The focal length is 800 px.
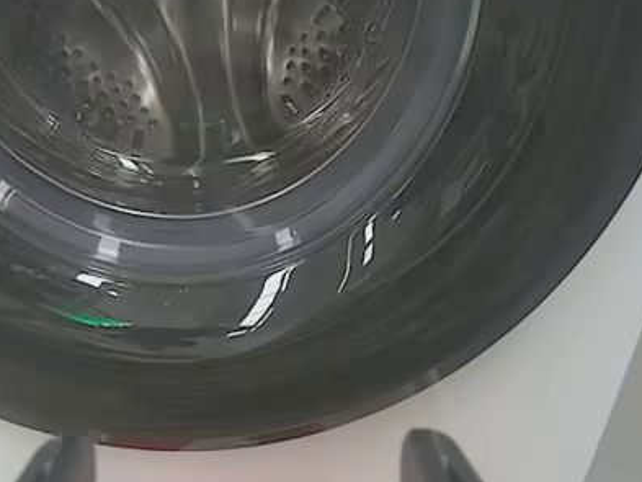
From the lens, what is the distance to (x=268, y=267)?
0.48m

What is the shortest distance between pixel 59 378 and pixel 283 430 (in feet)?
0.45

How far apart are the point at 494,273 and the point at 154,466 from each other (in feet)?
0.86

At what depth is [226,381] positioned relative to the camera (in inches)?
18.23

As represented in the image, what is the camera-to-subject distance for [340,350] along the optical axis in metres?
0.46

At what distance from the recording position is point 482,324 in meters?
0.46

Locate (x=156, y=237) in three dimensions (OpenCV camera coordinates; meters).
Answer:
(-0.100, -0.001, 0.492)

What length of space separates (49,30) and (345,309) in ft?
0.74

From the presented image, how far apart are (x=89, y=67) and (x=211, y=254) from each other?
127 mm

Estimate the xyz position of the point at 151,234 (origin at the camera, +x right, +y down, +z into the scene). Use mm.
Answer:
(-102, -3, 488)

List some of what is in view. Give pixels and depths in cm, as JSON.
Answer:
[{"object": "door", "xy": [164, 85], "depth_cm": 46.7}]

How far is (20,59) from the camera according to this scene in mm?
456

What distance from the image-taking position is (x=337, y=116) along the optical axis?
472mm

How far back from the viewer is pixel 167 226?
0.49 metres

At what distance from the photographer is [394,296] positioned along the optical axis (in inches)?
18.08
